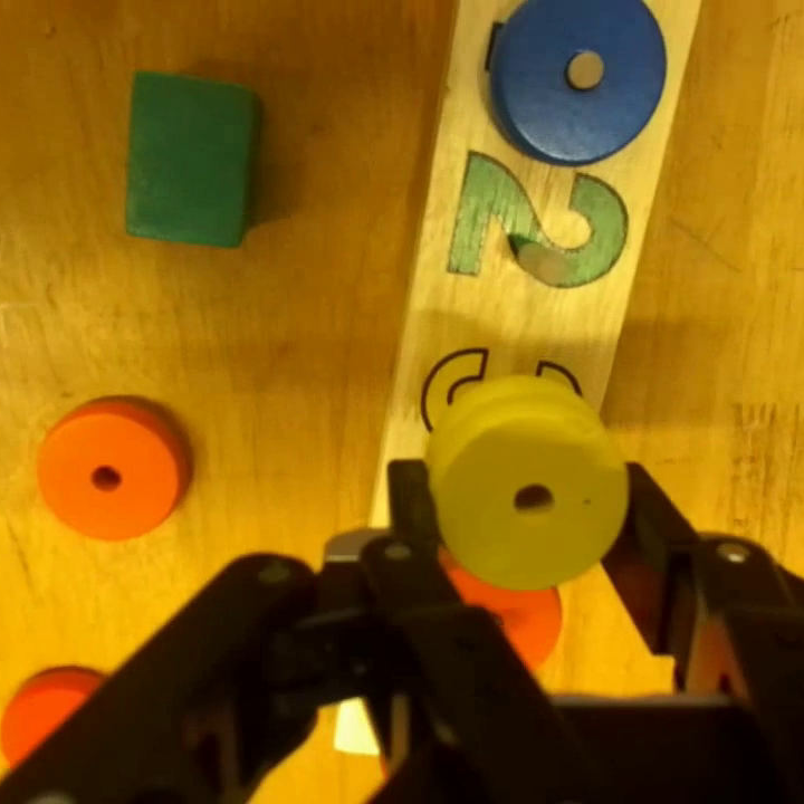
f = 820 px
**In terms of the image's left and right, which way does the green block at (191, 113) go to reach the blue disc at (568, 124)?**
right

**Check this for me: is the green block at (191, 113) narrower than 0.01 m? Yes or no?**
No

